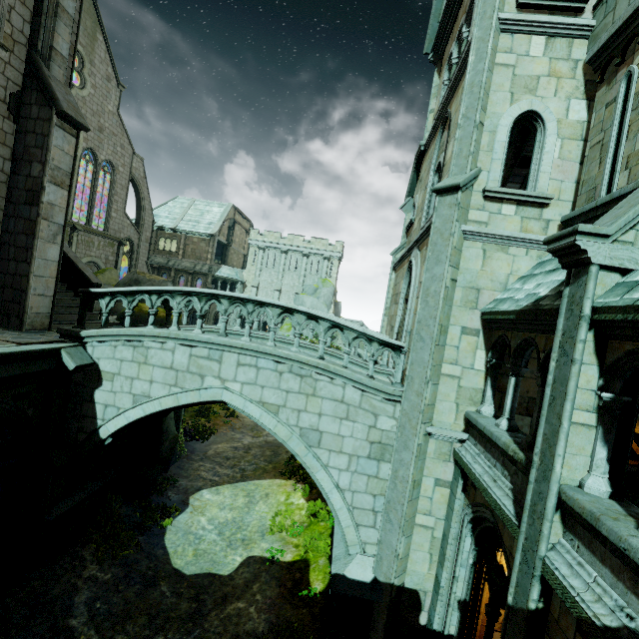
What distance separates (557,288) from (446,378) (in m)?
3.13

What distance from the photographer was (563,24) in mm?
7137

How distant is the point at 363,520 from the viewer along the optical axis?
8.01 meters

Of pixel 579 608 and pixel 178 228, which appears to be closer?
pixel 579 608

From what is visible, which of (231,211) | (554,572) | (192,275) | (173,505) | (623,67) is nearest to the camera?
(554,572)

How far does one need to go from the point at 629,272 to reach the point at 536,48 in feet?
21.6

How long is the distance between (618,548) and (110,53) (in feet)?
140

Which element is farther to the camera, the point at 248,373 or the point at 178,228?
the point at 178,228

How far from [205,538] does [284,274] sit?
3899 centimetres

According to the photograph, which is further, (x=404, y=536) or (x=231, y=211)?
(x=231, y=211)

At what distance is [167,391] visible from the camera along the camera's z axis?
8.46 metres

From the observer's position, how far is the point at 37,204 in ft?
28.4

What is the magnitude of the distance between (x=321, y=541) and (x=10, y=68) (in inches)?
634

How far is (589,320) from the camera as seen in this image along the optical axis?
13.2 ft

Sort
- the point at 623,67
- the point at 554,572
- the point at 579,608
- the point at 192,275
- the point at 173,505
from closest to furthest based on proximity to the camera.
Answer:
1. the point at 579,608
2. the point at 554,572
3. the point at 623,67
4. the point at 173,505
5. the point at 192,275

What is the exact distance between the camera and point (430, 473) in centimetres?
760

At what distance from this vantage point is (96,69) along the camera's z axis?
1099 inches

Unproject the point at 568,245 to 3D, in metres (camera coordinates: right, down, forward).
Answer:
(3.21, -0.96, 4.11)

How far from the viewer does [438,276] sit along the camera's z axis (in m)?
7.22

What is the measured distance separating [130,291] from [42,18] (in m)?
7.65

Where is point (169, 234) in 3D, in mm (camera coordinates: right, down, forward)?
(-21502, -12215, 45719)

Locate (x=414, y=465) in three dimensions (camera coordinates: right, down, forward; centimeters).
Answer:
(219, 335, 733)

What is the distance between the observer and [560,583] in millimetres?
3730
